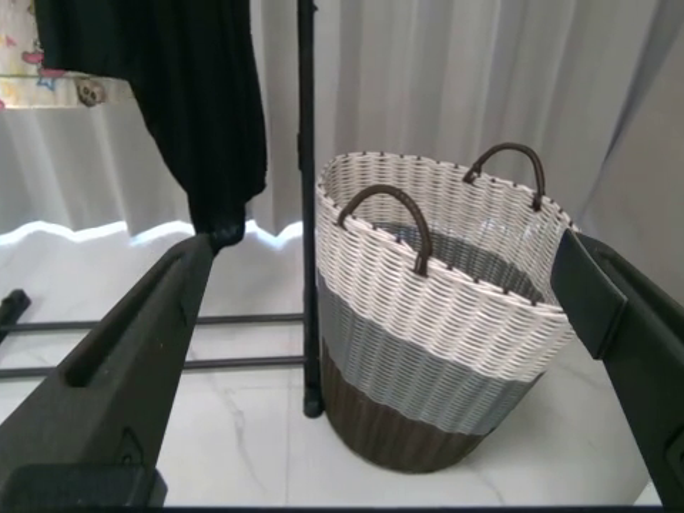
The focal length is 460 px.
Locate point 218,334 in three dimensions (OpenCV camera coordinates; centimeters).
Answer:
(-28.7, 18.2, 109.2)

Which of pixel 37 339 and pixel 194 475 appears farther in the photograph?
pixel 37 339

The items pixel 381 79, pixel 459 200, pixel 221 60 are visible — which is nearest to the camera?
pixel 221 60

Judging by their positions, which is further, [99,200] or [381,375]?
[99,200]

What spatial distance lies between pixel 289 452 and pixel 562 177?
49.87 inches

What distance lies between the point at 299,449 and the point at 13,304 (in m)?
0.785

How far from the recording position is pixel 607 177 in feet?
4.894

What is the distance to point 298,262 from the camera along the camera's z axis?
4.410 ft

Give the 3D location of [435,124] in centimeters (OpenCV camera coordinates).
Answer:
(29.0, -40.5, 141.4)

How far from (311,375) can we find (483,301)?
50.8 cm

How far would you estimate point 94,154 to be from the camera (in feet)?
4.685

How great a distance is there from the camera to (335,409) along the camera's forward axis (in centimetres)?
86.0

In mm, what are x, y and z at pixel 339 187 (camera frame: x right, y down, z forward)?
(-2, -136, 912)

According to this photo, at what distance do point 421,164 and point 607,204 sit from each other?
3.056 ft

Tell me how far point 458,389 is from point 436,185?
0.394 metres

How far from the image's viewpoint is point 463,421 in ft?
2.299

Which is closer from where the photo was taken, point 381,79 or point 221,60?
point 221,60

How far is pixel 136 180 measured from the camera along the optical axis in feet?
4.701

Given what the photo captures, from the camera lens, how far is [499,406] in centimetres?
68.1

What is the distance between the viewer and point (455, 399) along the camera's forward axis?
2.228 feet

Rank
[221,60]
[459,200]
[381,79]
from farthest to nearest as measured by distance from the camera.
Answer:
[381,79]
[459,200]
[221,60]

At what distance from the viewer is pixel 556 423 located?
935 millimetres

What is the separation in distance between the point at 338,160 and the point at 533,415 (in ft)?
2.160
